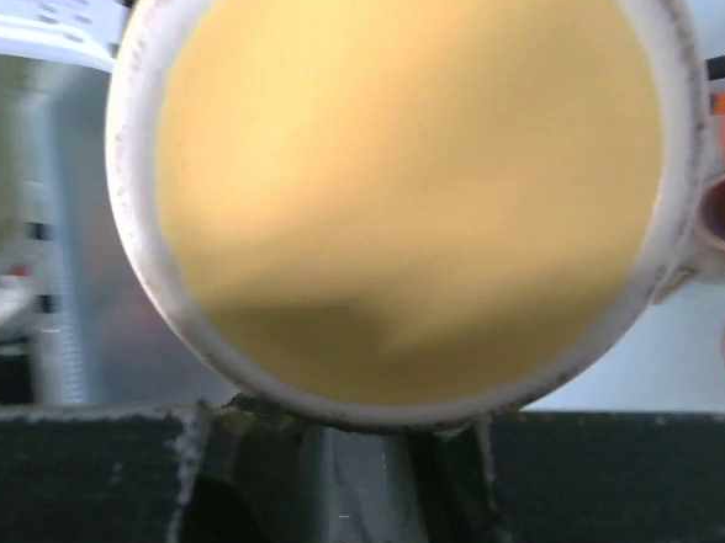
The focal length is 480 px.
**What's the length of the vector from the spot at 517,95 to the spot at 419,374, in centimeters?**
4.3cm

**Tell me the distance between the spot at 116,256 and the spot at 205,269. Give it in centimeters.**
69.4cm

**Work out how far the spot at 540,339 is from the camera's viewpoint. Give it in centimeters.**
7.3cm

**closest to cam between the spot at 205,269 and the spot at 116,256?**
the spot at 205,269

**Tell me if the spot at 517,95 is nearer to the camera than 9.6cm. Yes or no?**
yes

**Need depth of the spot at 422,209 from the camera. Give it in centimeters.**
7.0cm

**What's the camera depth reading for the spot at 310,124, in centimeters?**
6.8cm

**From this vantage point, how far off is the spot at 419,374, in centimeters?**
7.3cm

